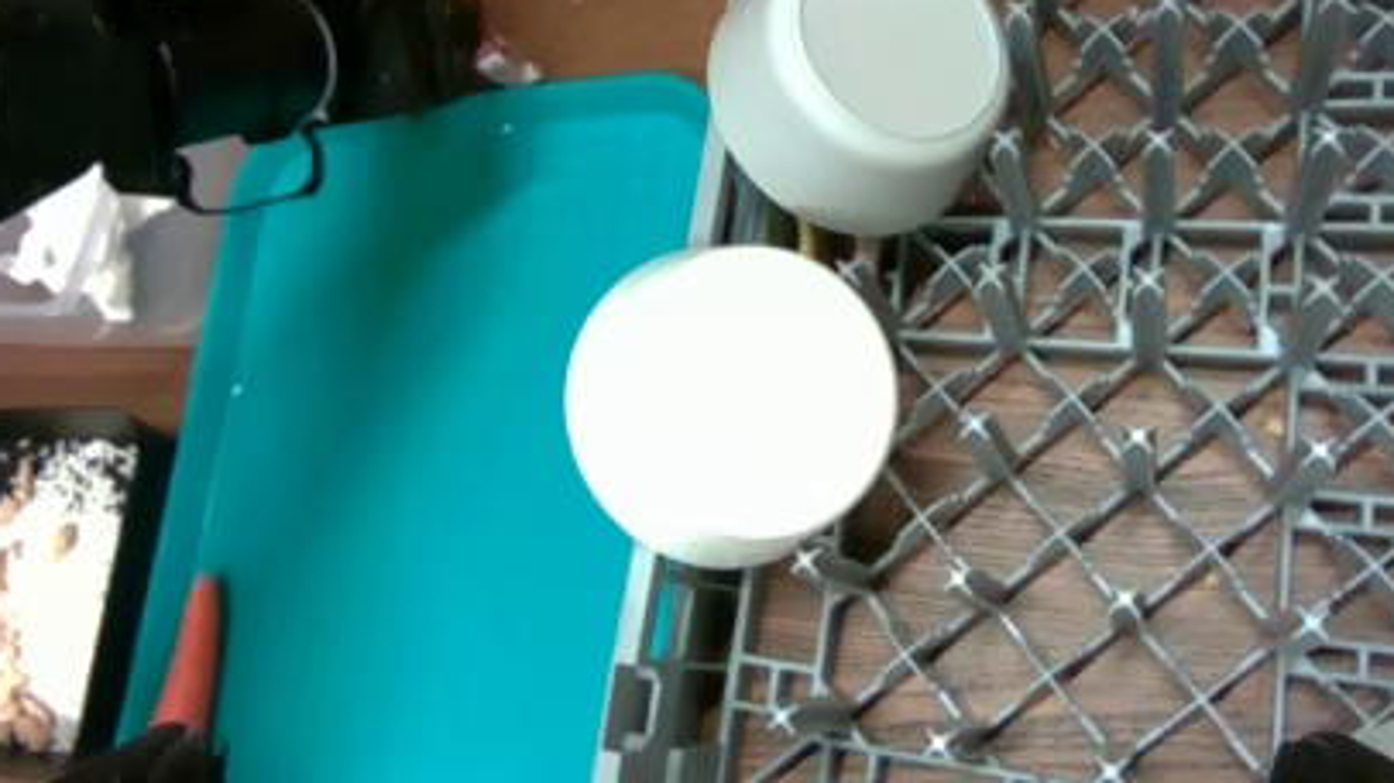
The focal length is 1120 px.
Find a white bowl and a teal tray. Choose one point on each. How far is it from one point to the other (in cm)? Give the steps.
White bowl: at (856, 60), depth ≈ 39.5 cm
Teal tray: at (389, 516), depth ≈ 54.5 cm
Difference across the image ≈ 27.9 cm
Depth difference = 54.5 - 39.5 = 15.0 cm
Distance = √(difference across the image² + depth difference²) = √(27.9² + 15.0²) = 31.7 cm
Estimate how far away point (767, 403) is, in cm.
37.5
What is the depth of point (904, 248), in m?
0.471
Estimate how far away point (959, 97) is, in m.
0.404
